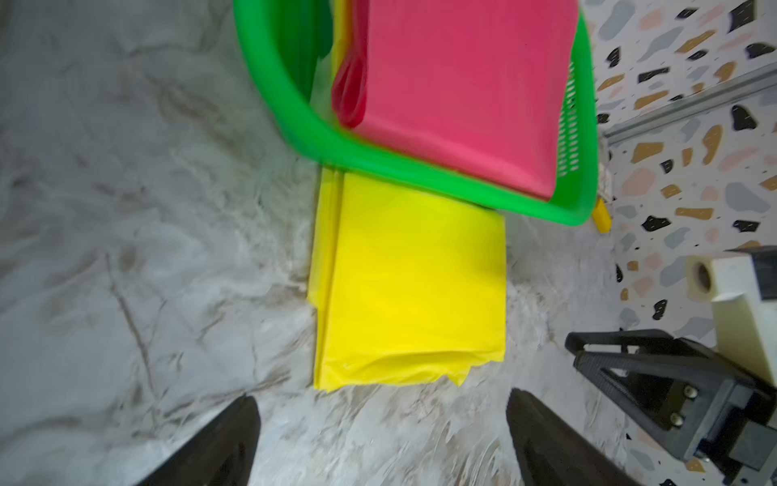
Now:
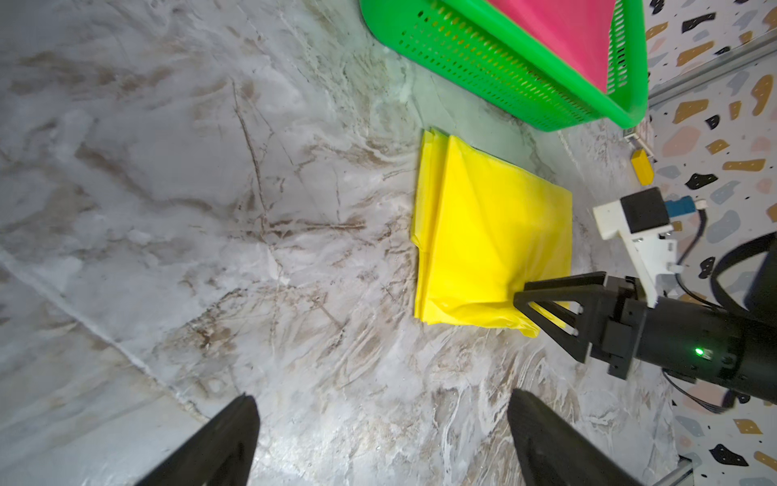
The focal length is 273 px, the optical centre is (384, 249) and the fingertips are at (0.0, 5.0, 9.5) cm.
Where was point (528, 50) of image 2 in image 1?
[456, 190]
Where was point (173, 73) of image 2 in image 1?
[17, 266]
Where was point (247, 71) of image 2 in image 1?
[126, 235]
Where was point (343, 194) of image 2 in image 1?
[261, 347]
